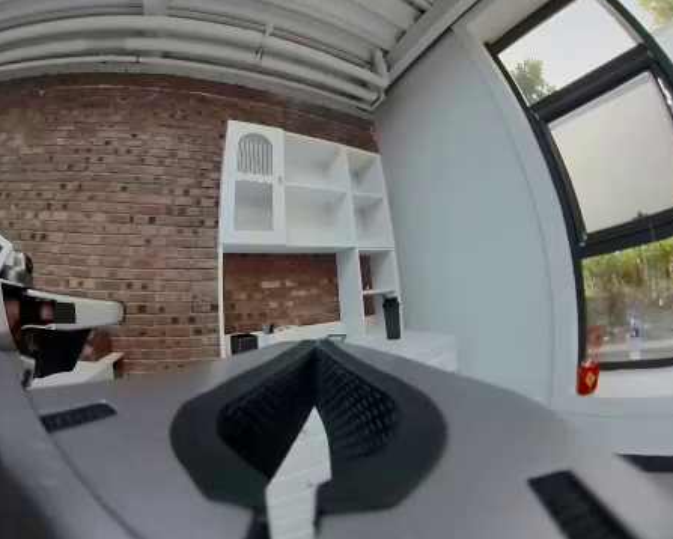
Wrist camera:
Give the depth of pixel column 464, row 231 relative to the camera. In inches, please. approximately 48.4 inches
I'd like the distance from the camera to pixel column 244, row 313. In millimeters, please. approximately 1193 millimeters
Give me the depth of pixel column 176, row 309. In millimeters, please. approximately 1016 millimeters
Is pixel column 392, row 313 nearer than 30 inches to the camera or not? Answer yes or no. no
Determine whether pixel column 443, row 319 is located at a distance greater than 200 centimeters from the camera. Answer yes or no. no
